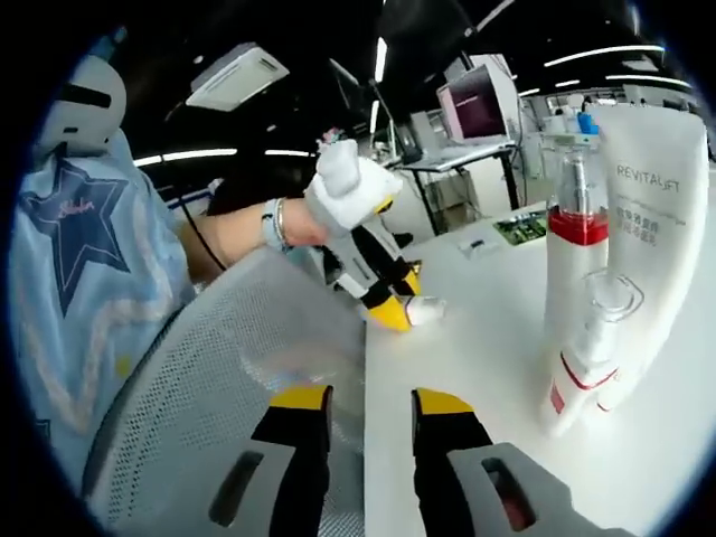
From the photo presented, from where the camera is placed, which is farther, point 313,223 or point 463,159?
point 463,159

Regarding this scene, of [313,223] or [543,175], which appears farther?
[543,175]

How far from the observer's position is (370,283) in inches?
9.54

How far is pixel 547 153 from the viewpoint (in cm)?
222.2

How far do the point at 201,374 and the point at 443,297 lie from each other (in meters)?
0.281

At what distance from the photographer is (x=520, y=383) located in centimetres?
15.3

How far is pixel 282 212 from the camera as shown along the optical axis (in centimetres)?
24.1

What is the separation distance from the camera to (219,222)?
9.92 inches

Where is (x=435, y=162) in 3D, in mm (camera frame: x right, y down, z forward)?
(168, -315, 565)

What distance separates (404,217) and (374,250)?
1539 millimetres

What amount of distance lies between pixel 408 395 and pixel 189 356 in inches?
7.76

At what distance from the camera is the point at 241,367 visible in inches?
7.11

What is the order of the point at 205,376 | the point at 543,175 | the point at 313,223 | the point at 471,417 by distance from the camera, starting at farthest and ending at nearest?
the point at 543,175 → the point at 313,223 → the point at 205,376 → the point at 471,417

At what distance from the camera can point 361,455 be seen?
16.1 cm

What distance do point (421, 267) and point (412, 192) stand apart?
4.551ft

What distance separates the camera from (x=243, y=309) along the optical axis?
209 mm

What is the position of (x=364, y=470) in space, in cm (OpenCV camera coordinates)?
(-0.7, 14.9, 14.1)
